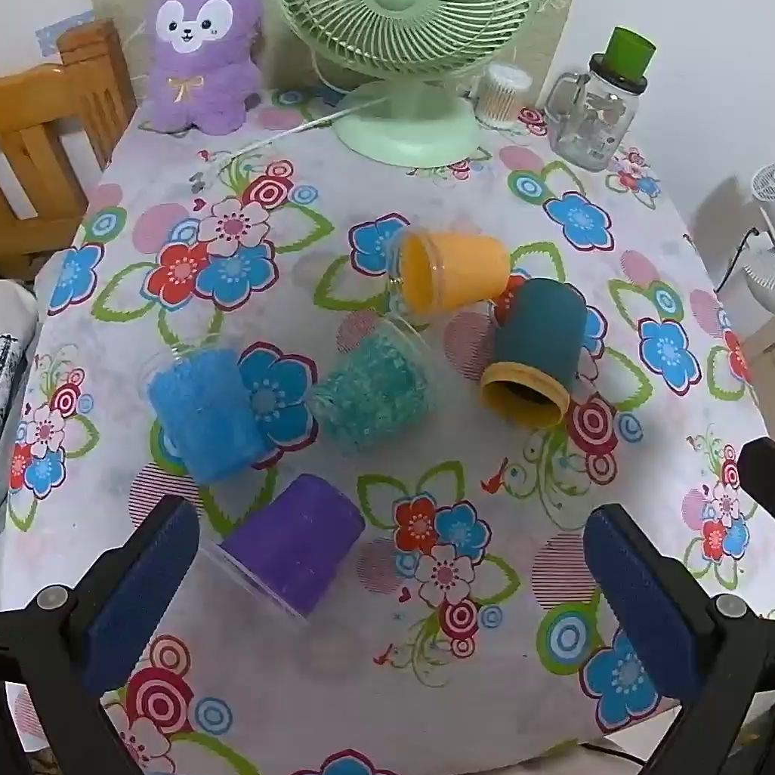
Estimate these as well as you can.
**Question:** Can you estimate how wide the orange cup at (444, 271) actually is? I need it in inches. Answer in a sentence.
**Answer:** A gripper closing on the orange cup at (444, 271) needs an opening of about 2.4 in.

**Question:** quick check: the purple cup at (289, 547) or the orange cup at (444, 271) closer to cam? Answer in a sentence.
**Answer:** Between the purple cup at (289, 547) and the orange cup at (444, 271), the one more in the foreground is the purple cup.

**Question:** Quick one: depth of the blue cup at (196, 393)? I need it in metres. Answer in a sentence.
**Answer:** The range from the camera to the blue cup at (196, 393) is 0.265 m.

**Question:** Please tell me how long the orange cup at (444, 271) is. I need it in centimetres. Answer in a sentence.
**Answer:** A ruler laid along the orange cup at (444, 271) would read about 8.9 cm.

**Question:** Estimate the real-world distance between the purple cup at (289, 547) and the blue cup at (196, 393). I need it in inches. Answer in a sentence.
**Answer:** The actual distance between the purple cup at (289, 547) and the blue cup at (196, 393) is close to 4.2 in.

